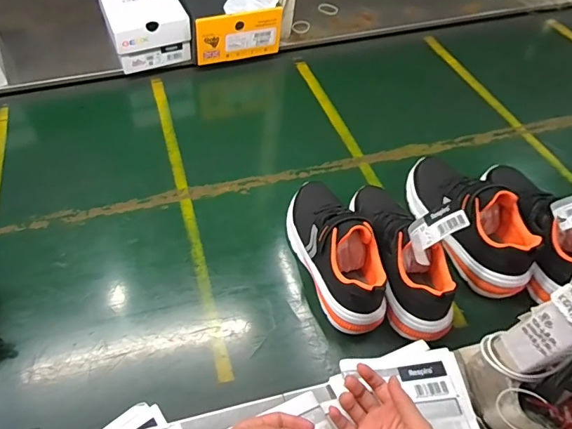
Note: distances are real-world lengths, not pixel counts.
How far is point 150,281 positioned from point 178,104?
0.547 metres

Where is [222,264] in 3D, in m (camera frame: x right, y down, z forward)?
(-0.106, 0.081, 0.654)

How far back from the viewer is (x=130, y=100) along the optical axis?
3.137 ft

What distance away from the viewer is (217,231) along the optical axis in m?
0.693

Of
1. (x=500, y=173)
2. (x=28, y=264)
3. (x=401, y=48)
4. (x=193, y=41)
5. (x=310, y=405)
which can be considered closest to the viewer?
(x=310, y=405)

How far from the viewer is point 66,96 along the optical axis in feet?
2.947

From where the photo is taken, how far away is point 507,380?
0.501 metres

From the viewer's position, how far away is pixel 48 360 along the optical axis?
0.516 metres

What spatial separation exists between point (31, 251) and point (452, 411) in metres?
0.646

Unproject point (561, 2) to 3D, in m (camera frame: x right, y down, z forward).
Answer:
(0.713, -0.562, 1.230)

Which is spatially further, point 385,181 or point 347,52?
point 347,52

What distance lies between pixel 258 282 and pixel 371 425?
253 millimetres

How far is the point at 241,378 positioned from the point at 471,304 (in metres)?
0.365

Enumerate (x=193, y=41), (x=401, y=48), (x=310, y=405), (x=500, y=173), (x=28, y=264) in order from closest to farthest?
1. (x=310, y=405)
2. (x=28, y=264)
3. (x=500, y=173)
4. (x=193, y=41)
5. (x=401, y=48)

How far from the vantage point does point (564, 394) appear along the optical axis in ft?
1.590

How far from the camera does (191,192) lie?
2.413ft

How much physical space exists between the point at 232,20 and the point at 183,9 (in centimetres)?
11.6

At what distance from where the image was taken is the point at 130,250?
64.4 centimetres

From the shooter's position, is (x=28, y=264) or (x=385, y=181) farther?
(x=385, y=181)

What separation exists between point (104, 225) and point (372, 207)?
1.492ft

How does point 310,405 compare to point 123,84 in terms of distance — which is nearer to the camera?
point 310,405

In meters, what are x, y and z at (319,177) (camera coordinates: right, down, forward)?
(0.057, -0.068, 0.787)

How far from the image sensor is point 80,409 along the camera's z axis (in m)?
0.479
